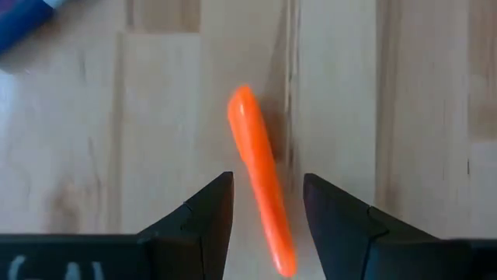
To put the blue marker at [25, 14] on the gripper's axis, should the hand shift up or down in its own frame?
up

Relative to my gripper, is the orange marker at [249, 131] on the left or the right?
left

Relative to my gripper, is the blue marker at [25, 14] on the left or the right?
left

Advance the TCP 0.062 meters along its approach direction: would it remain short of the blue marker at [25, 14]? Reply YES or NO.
NO

